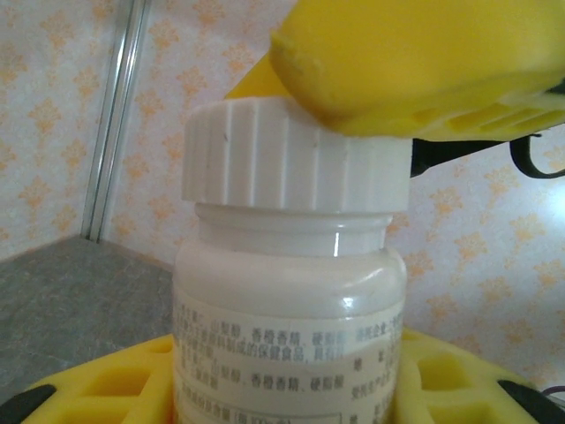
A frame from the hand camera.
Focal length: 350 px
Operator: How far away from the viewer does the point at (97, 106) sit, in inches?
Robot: approx. 24.4 inches
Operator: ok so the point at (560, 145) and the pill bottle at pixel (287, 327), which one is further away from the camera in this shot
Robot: the point at (560, 145)
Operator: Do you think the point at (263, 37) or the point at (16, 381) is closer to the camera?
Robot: the point at (16, 381)
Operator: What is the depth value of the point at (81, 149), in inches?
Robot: approx. 24.4 inches
